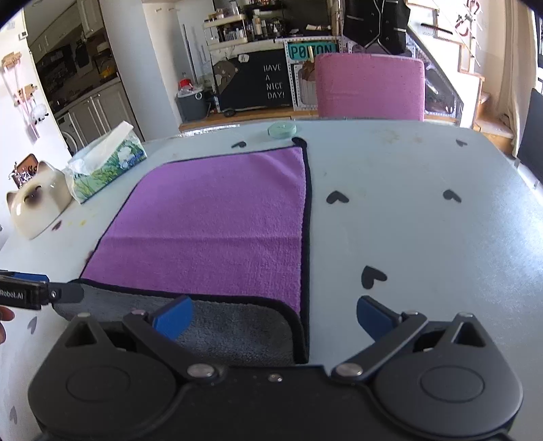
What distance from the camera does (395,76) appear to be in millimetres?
1280

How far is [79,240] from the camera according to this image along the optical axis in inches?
12.63

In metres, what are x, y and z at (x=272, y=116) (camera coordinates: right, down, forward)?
(-0.035, -0.944, 1.851)

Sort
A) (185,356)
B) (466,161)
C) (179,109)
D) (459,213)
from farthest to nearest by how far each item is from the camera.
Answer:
(179,109) → (466,161) → (459,213) → (185,356)

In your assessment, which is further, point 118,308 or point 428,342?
point 118,308

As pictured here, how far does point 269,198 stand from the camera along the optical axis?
30.7 centimetres

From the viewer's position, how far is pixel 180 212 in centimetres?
31.4

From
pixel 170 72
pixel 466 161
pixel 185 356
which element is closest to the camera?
pixel 185 356

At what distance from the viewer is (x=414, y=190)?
29.0 centimetres

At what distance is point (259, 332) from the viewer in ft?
0.602

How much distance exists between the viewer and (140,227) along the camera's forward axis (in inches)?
12.09

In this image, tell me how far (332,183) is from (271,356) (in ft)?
0.756

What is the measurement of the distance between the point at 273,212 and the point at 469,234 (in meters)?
0.234

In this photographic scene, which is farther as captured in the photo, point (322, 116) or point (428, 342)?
point (322, 116)

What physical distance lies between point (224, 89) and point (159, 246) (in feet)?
6.447

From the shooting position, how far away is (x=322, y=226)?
26.9 cm

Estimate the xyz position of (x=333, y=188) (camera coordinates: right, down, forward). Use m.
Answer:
(0.071, -0.059, 0.310)

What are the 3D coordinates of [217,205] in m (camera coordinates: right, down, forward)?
(-0.075, -0.038, 0.312)

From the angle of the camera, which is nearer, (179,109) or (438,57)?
(438,57)

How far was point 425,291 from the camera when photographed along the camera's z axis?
0.645 feet

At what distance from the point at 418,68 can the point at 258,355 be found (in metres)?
1.849

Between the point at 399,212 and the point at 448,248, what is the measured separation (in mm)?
71

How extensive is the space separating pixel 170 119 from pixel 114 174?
186.5 centimetres
